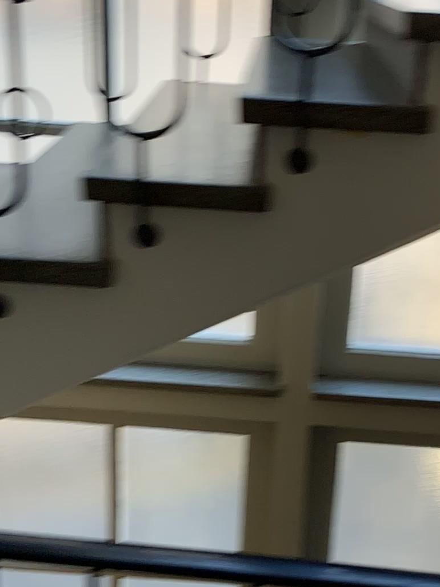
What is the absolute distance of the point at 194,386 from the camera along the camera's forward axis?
399 centimetres

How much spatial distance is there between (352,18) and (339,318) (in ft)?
3.96

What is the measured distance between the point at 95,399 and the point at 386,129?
2596mm

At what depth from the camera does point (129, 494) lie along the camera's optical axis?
4.50 meters

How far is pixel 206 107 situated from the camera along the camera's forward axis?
2211 mm

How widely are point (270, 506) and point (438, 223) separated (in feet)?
8.78

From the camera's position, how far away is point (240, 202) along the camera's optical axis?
175 centimetres

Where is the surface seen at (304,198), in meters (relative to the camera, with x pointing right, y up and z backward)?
(0.16, 0.18, -1.75)

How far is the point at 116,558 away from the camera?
3.89ft

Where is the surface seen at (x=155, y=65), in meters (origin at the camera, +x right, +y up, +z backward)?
(-0.25, 0.89, -3.64)

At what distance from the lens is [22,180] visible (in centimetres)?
223

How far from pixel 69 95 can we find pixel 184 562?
239 centimetres

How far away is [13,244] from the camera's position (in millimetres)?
1904

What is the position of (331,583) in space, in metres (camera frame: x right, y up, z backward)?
(0.14, -0.36, -1.12)

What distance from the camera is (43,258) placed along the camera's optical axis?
1828 millimetres

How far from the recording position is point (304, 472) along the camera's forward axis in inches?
158
